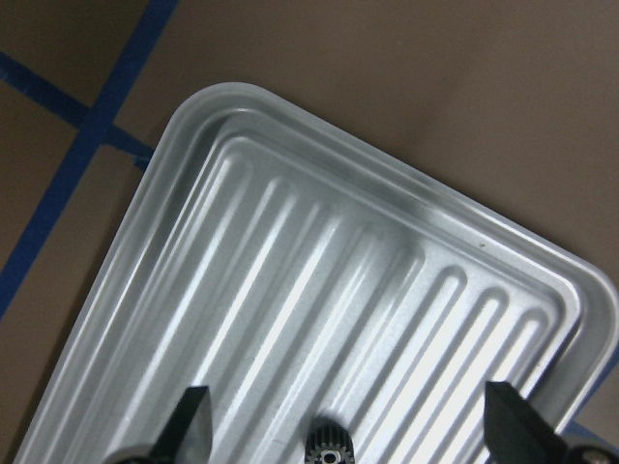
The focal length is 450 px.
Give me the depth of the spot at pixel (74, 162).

18.4 cm

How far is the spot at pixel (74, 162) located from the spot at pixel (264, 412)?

13.4 cm

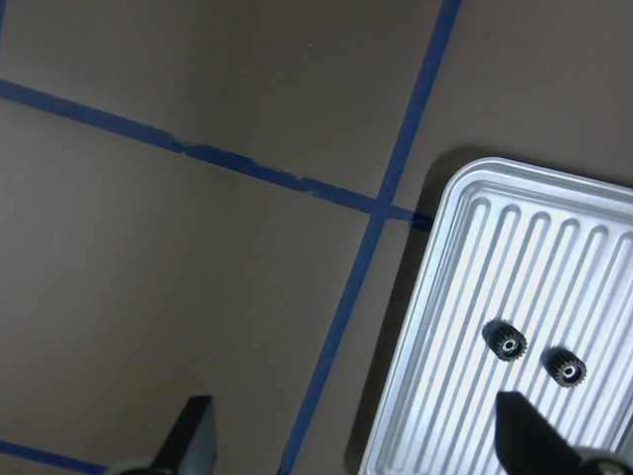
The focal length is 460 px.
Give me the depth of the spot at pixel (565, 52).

26.3 cm

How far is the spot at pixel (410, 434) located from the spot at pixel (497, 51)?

25.8 cm

